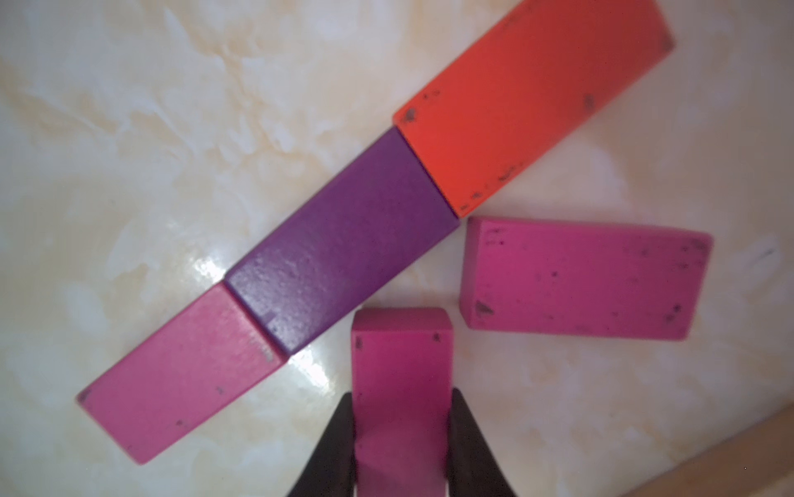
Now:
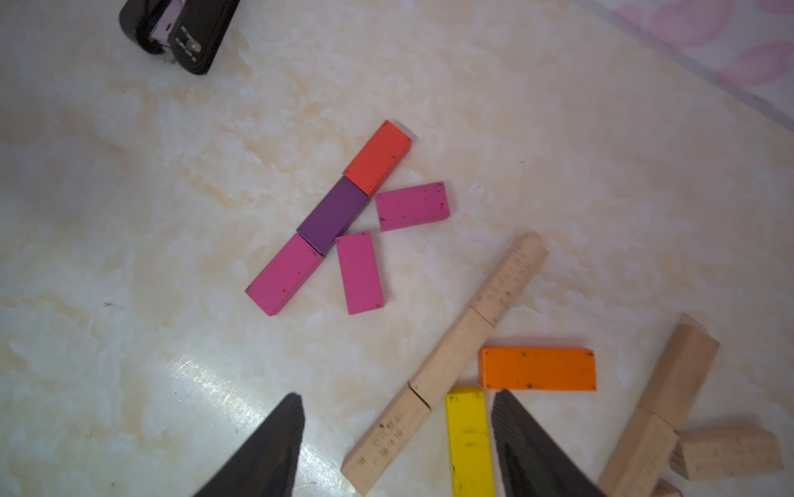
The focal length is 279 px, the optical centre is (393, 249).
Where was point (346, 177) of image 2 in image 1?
[403, 134]
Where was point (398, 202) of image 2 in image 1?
[547, 267]
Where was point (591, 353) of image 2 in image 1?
out of view
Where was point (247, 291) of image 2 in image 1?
[83, 400]
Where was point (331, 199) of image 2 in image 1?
[341, 201]
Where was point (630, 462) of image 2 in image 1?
out of view
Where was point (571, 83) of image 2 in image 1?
out of view
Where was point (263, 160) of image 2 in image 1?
out of view
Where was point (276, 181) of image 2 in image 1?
[181, 79]
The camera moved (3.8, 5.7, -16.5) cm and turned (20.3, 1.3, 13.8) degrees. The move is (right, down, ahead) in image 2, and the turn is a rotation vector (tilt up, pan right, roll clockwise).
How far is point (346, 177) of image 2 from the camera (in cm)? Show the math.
Match in image 1: (403, 134)
Lens distortion: small
Corrected for the turn = (403, 134) rotated by (-20.3, -1.3, -13.8) degrees = (382, 239)
Disparity in y = 239 - 177 = 62 px
Pixels from centre = 239 - 249 = -10 px
Depth = (focal length · move down - pixels from centre · move ahead) / disparity = (279 · 5.7 - (-10) · (-16.5)) / 62 = (1590.3 - 165) / 62 = 1425.3 / 62 = 23.0 cm
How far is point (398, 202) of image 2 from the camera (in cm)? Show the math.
Match in image 1: (547, 267)
Lens distortion: small
Corrected for the turn = (547, 267) rotated by (-20.3, -1.3, -13.8) degrees = (561, 331)
Disparity in x = 561 - 398 = 163 px
Pixels from centre = 561 - 393 = 168 px
Depth = (focal length · move right - pixels from centre · move ahead) / disparity = (279 · 3.8 - 168 · (-16.5)) / 163 = (1060.2 - (-2772)) / 163 = 3832.2 / 163 = 23.5 cm
